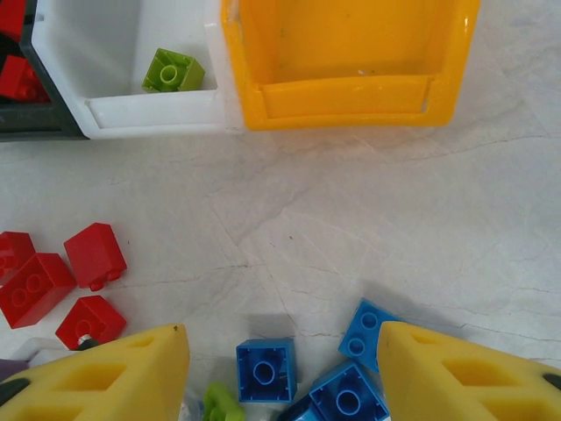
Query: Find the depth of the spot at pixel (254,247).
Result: 9.3 in.
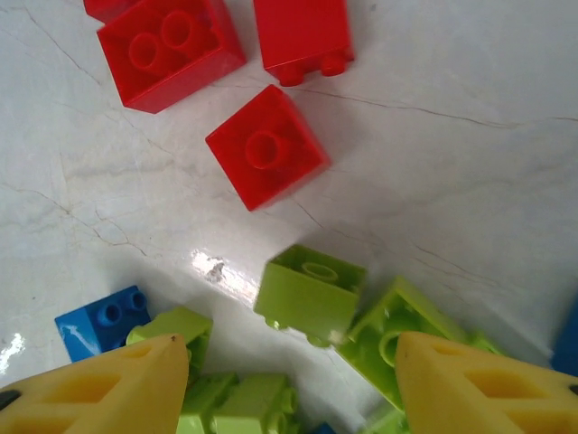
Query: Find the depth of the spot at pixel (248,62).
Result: 5.7 in.
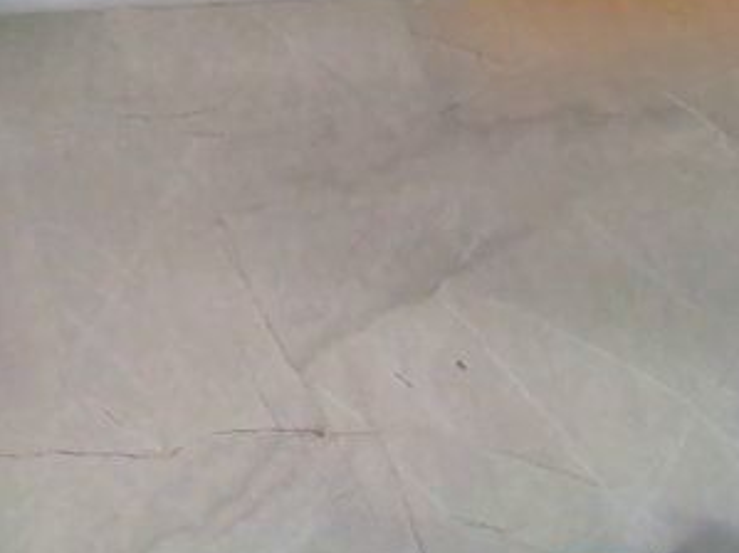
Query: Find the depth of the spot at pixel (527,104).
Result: 9.5 in.
